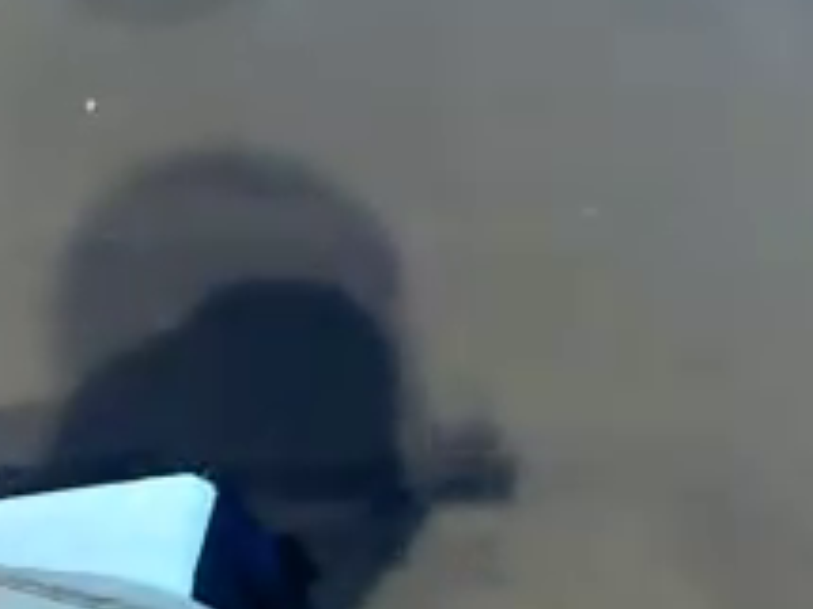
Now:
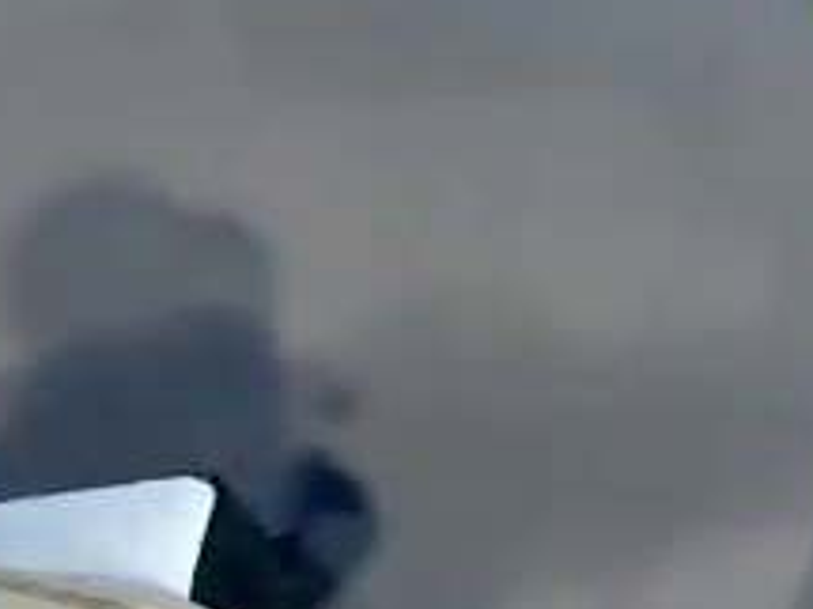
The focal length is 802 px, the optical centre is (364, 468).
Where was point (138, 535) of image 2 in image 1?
moved
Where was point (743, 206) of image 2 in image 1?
out of view
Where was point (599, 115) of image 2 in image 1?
[597, 514]
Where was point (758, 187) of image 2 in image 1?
out of view
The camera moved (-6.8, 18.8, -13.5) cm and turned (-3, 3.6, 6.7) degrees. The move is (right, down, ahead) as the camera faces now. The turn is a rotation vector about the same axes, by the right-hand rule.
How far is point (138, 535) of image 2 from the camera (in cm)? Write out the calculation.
In image 1: it moved, so can't triangulate
Depth ≈ 11.5 cm
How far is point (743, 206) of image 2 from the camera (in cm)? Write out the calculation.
In image 1: out of view, so can't triangulate
Depth ≈ 42.0 cm
